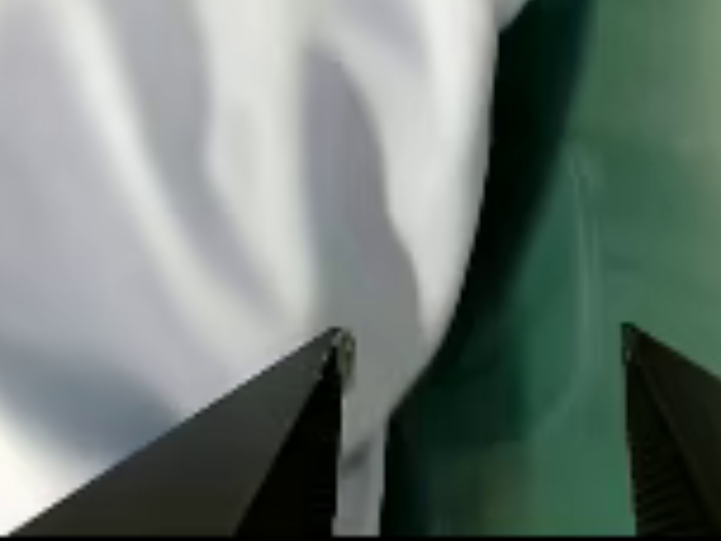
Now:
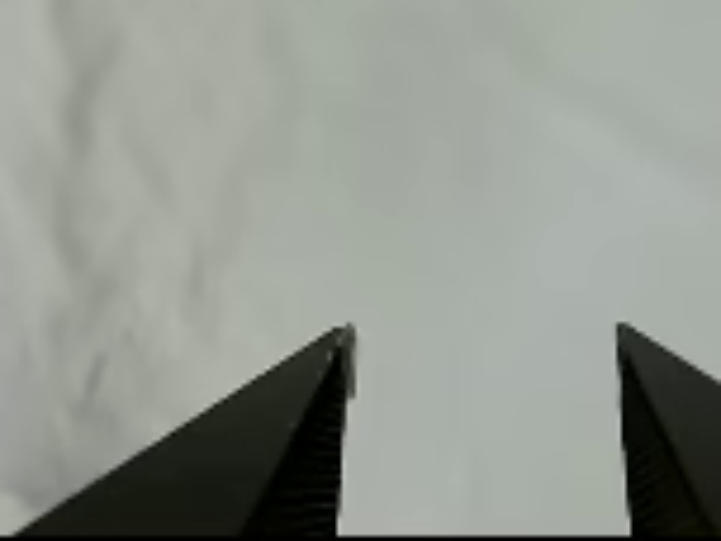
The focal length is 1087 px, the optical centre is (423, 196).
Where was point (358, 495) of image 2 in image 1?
out of view
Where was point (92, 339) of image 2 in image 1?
hidden
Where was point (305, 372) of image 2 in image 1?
on the gripper
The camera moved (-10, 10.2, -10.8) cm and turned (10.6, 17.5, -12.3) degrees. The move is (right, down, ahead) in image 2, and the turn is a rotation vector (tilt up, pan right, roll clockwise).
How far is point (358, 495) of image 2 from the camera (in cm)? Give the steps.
Match in image 1: out of view, so can't triangulate
Depth ≈ 41.4 cm
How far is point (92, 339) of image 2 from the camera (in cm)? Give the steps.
Match in image 1: hidden, so can't triangulate
Depth ≈ 46.3 cm
